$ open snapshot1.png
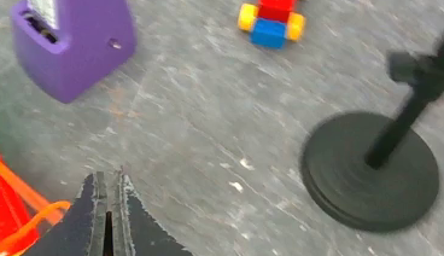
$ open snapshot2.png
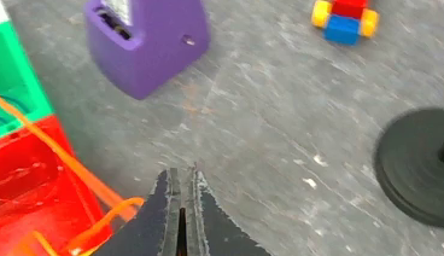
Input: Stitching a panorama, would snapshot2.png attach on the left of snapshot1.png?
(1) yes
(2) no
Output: (1) yes
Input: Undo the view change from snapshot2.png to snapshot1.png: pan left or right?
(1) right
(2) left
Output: (2) left
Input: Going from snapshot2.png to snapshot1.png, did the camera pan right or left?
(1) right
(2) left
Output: (1) right
